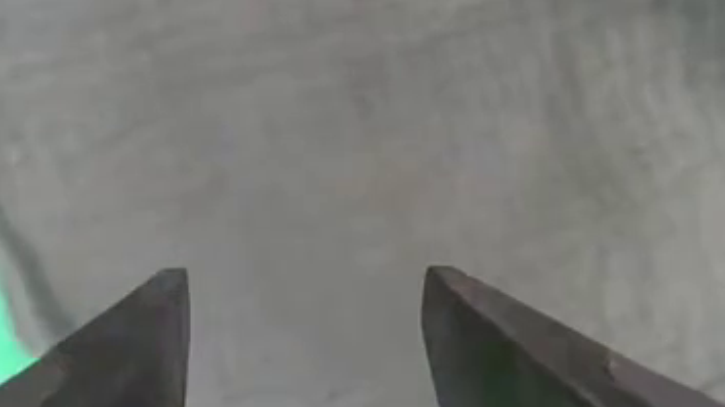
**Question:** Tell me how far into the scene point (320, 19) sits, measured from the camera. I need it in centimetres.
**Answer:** ~15.2 centimetres

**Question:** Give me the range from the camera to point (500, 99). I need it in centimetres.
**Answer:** ~16.8 centimetres

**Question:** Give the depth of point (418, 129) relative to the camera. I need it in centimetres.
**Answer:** ~16.5 centimetres

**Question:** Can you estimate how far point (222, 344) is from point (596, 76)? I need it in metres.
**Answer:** ~0.114 metres

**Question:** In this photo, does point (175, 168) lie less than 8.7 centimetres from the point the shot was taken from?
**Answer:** Nope

